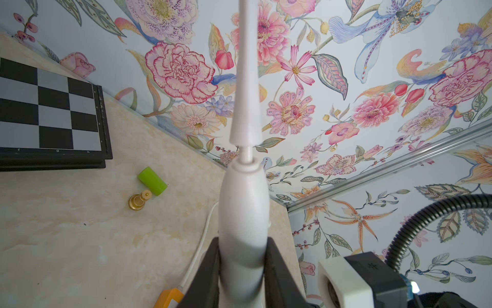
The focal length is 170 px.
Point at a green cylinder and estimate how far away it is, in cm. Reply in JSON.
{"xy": [154, 183], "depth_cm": 36.1}
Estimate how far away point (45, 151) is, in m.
0.249
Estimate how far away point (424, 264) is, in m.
0.538
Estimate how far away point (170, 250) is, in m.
0.352
